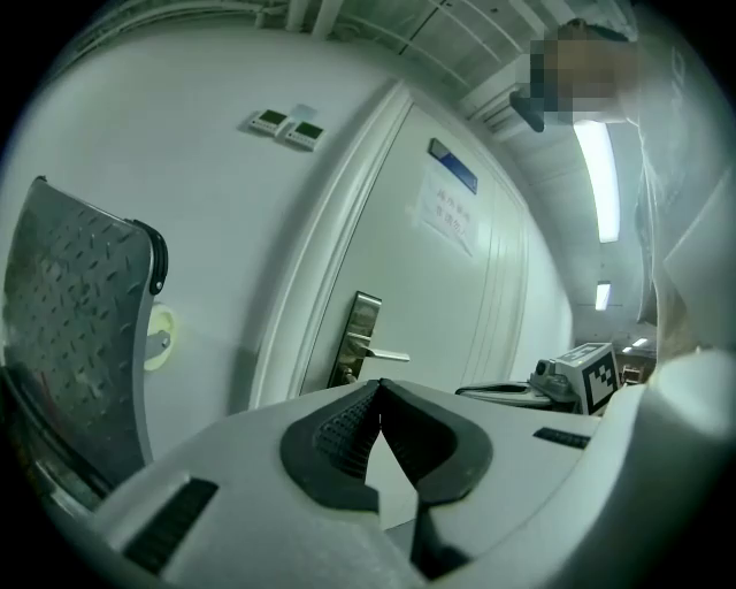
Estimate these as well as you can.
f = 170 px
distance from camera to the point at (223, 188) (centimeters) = 28
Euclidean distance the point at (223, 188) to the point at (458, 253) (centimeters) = 70
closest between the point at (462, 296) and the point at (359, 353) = point at (359, 353)
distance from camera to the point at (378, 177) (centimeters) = 44
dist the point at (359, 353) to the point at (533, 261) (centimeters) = 125
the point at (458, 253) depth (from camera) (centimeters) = 57
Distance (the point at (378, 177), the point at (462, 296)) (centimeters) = 48
